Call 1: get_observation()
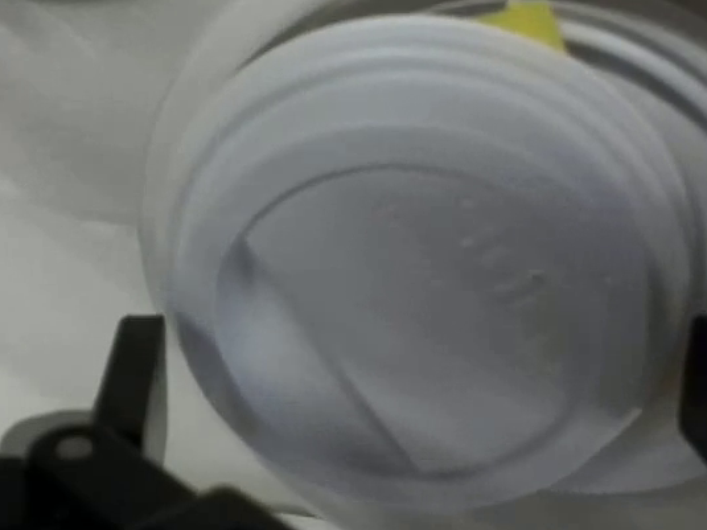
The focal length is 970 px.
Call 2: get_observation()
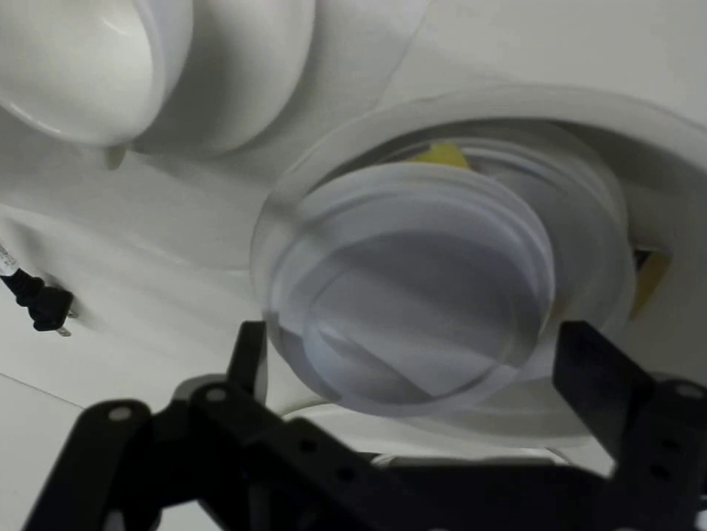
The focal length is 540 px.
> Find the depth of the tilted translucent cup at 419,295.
The distance from the camera to the tilted translucent cup at 419,295 is 15.5 cm.
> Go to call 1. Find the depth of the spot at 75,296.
The spot at 75,296 sits 28.5 cm from the camera.
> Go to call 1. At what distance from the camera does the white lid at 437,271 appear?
The white lid at 437,271 lies at roughly 15.8 cm from the camera.
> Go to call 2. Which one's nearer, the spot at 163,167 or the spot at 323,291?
Looking at the spot at 163,167 and the spot at 323,291, the camera sits closer to the spot at 323,291.
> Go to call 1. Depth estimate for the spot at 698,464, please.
The spot at 698,464 appears at a camera distance of 18.6 cm.
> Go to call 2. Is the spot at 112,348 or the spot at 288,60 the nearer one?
Weighing the spot at 112,348 against the spot at 288,60 for camera distance, the nearer is the spot at 288,60.
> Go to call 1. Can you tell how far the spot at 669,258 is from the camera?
The distance from the camera to the spot at 669,258 comes out to 15.3 cm.
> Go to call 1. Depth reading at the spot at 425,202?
The distance from the camera to the spot at 425,202 comes out to 15.1 cm.
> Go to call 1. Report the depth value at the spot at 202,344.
Seen from the camera, the spot at 202,344 lies at a depth of 17.0 cm.
